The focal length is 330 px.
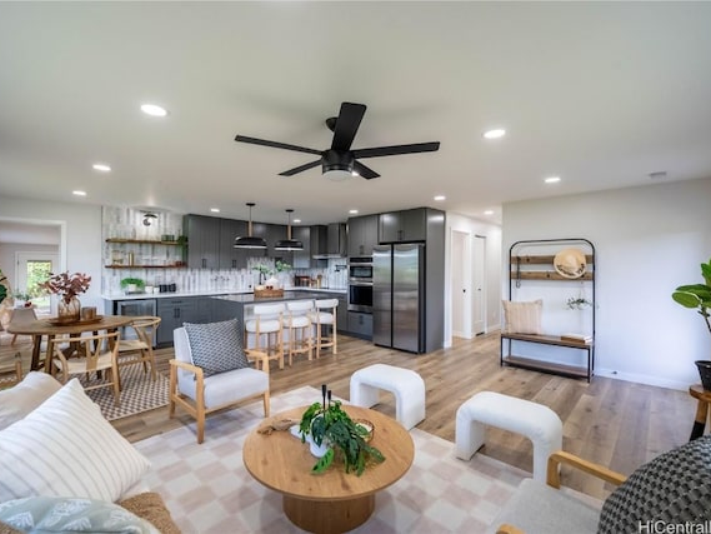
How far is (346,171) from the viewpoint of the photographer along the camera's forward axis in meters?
2.28

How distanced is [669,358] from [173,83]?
229 inches

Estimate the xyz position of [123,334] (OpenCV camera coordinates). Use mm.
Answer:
(-3966, 1153, 5489)

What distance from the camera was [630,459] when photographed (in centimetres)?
258

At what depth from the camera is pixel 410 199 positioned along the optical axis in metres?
5.07

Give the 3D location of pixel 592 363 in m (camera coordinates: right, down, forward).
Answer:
(3.19, 1.30, 4.63)

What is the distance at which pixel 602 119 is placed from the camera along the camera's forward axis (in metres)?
2.38

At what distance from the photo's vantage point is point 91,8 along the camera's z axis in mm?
1297

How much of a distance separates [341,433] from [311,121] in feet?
6.64

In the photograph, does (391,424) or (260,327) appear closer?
(391,424)

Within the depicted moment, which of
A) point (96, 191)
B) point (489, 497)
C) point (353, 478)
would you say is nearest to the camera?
point (353, 478)

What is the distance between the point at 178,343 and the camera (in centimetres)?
297

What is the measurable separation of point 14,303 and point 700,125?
11.4m

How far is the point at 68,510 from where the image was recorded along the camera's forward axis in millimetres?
841

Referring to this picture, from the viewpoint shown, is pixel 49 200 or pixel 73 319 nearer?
pixel 73 319

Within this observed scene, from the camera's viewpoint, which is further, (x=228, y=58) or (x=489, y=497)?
(x=489, y=497)

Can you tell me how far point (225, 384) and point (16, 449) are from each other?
5.82 feet

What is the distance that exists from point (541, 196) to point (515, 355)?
95.1 inches

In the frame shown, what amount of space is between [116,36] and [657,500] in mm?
2709

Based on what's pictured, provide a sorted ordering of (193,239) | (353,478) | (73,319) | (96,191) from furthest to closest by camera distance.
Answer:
(193,239)
(96,191)
(73,319)
(353,478)

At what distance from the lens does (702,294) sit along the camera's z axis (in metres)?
2.48

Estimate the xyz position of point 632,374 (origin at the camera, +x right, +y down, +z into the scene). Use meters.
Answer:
(3.56, 1.39, 4.45)

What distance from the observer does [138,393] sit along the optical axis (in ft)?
11.8
